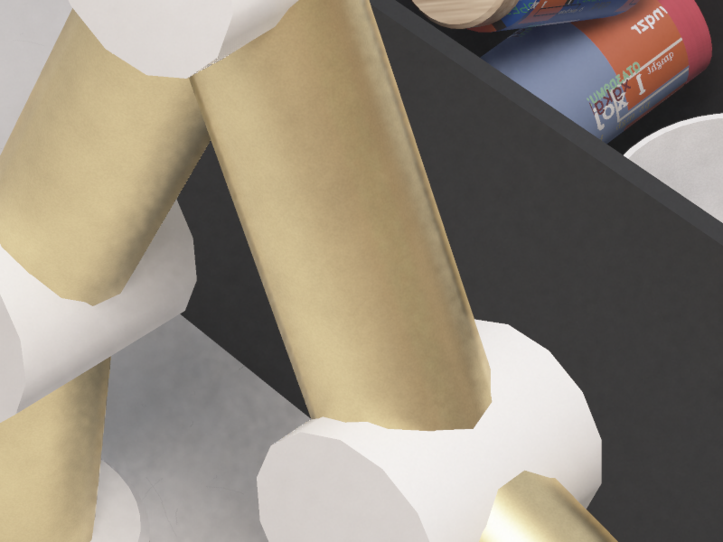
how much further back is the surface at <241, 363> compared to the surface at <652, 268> 21.8 centimeters
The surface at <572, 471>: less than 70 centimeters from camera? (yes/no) no
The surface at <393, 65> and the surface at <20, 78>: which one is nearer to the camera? the surface at <393, 65>
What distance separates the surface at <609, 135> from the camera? 126.9 centimeters
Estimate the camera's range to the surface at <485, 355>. 94.7 centimeters
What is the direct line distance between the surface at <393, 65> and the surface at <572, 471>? 22.4 centimeters
